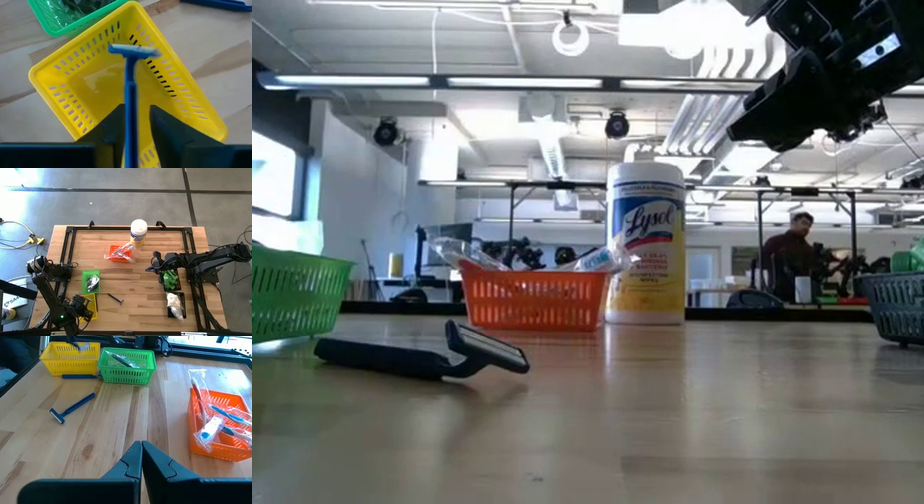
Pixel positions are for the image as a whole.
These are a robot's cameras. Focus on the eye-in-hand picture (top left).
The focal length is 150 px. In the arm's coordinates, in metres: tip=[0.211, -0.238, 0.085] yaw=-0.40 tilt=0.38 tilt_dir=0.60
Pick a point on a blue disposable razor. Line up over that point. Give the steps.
Blue disposable razor: pixel (130, 79)
Where the gripper would land: (136, 111)
Gap right in the picture ≈ -0.005 m
Gap up in the picture ≈ 0.023 m
Picture right, in the arm's axes = (cos(yaw), sin(yaw)) = (cos(-0.40), sin(-0.40)) = (0.921, -0.389)
Picture up, in the arm's axes = (-sin(yaw), cos(yaw)) = (0.389, 0.921)
Move = gap right · picture right + gap up · picture up = -0.005 · (0.921, -0.389) + 0.023 · (0.389, 0.921) = (0.004, 0.023) m
Goal = tip + move = (0.211, -0.238) + (0.004, 0.023) = (0.215, -0.215) m
Length of the move = √(0.004² + 0.023²) = 0.023 m
Lined up before the move (within 0.02 m)? 0.023 ≥ 0.02, so no
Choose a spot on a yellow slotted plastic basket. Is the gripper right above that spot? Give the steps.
Yellow slotted plastic basket: pixel (89, 84)
Where the gripper would land: (136, 111)
Gap right in the picture ≈ -0.035 m
Gap up in the picture ≈ 0.018 m
Picture right, in the arm's axes = (cos(yaw), sin(yaw)) = (cos(-0.40), sin(-0.40)) = (0.921, -0.389)
Picture up, in the arm's axes = (-sin(yaw), cos(yaw)) = (0.389, 0.921)
Move = gap right · picture right + gap up · picture up = -0.035 · (0.921, -0.389) + 0.018 · (0.389, 0.921) = (-0.025, 0.030) m
Goal = tip + move = (0.211, -0.238) + (-0.025, 0.030) = (0.186, -0.208) m
Length of the move = √((-0.025)² + 0.030²) = 0.039 m
Lined up (within 0.02 m)? 0.039 ≥ 0.02, so no
